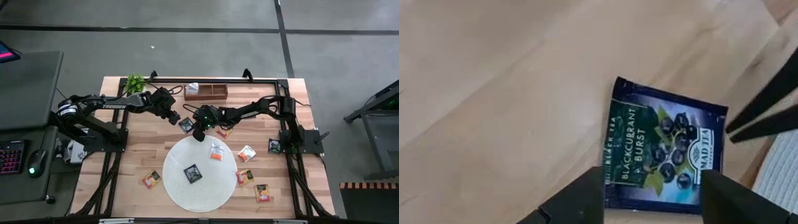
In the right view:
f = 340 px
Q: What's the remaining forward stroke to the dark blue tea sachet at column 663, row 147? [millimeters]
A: 68 mm
